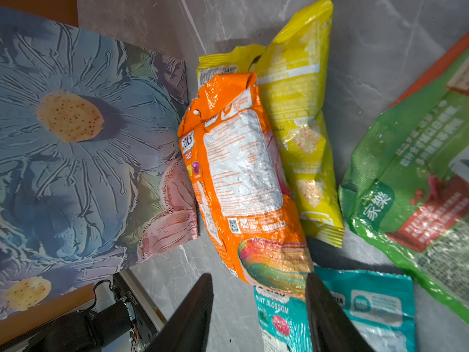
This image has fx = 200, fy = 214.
<question>From the camera's view, is the claim 'the green packet at x=443, y=187 is not left of the orange snack packet at x=228, y=147' mistaken?</question>
<answer>no</answer>
<question>Placing a thin print of this photo face up on a lightbox and looking down, which side would the green packet at x=443, y=187 appear on: right or left?</question>
<answer>right</answer>
